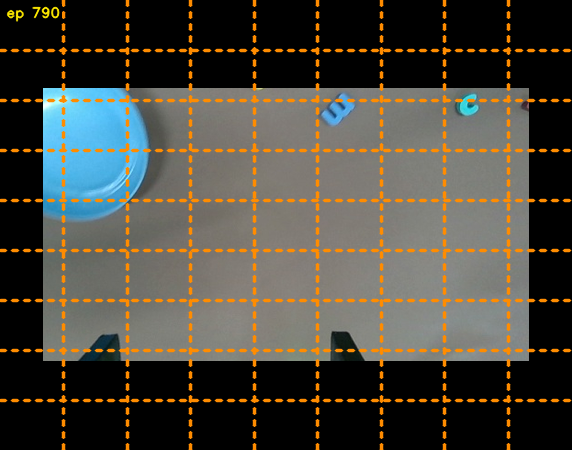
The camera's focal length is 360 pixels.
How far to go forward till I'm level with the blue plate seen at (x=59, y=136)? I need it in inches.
10.9 inches
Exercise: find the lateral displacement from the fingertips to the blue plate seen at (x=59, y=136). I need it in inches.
Left: 8.7 inches
